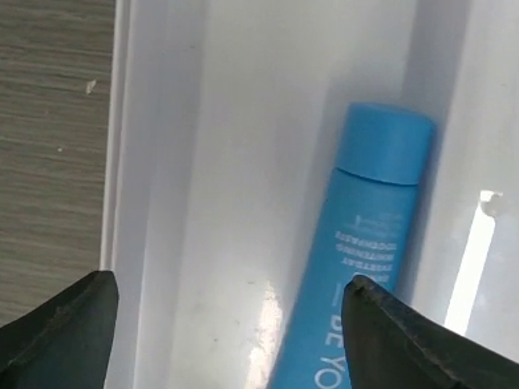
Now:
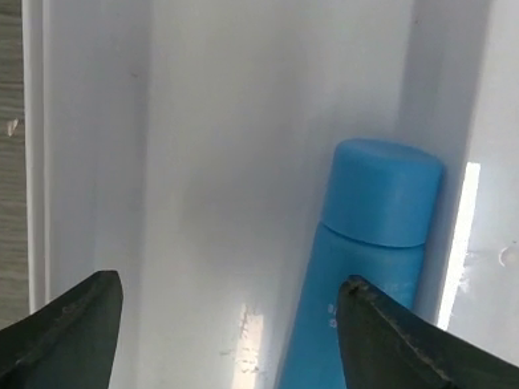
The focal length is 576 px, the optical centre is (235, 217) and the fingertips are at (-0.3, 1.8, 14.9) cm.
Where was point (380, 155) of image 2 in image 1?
[383, 110]
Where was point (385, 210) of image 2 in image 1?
[387, 152]
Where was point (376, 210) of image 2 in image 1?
[379, 153]
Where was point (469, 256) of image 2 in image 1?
[454, 206]
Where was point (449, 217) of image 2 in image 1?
[438, 169]
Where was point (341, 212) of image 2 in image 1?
[351, 155]
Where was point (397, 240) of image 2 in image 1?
[396, 178]
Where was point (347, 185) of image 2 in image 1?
[356, 135]
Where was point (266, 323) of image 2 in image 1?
[286, 255]
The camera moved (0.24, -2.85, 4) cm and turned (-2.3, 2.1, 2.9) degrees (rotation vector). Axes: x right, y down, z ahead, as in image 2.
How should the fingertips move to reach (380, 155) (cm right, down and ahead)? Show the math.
Match in image 1: (383, 110)
Lens distortion: small
With the camera's turn undone = (383, 110) rotated by (2.3, -2.1, -2.9) degrees = (356, 80)
Disparity in y = 80 - 155 = -75 px
Pixels from centre = 80 - 217 = -137 px
Depth = (focal length * move down - pixels from centre * move ahead) / disparity = (576 * (-2.85) - (-137) * 4) / (-75) = (-1641.6 - (-548)) / (-75) = -1093.6 / (-75) = 14.6 cm
Right of the camera = (x - centre x) * depth / focal length = (380 - 235) * 14.6 / 576 = 3.7 cm
Down from the camera = (y - centre y) * depth / focal length = (155 - 217) * 14.6 / 576 = -1.6 cm
From the fingertips = (right, down, depth) - fingertips = (3.7, -1.6, 14.6) - (-0.3, 1.8, 14.9) = (4.0, -3.4, -0.3) cm
If I closed now, would that point be between the fingertips? no
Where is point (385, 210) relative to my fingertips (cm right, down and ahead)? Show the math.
Match in image 1: (387, 152)
Lens distortion: small
With the camera's turn undone = (387, 152) rotated by (2.3, -2.1, -2.9) degrees = (361, 122)
Disparity in y = 122 - 210 = -88 px
Pixels from centre = 122 - 217 = -95 px
Depth = (focal length * move down - pixels from centre * move ahead) / disparity = (576 * (-2.85) - (-95) * 4) / (-88) = (-1641.6 - (-380)) / (-88) = -1261.6 / (-88) = 14.3 cm
Right of the camera = (x - centre x) * depth / focal length = (385 - 235) * 14.3 / 576 = 3.7 cm
Down from the camera = (y - centre y) * depth / focal length = (210 - 217) * 14.3 / 576 = -0.2 cm
From the fingertips = (right, down, depth) - fingertips = (3.7, -0.2, 14.3) - (-0.3, 1.8, 14.9) = (4.0, -2.0, -0.6) cm
If I closed now, would that point be between the fingertips? maybe
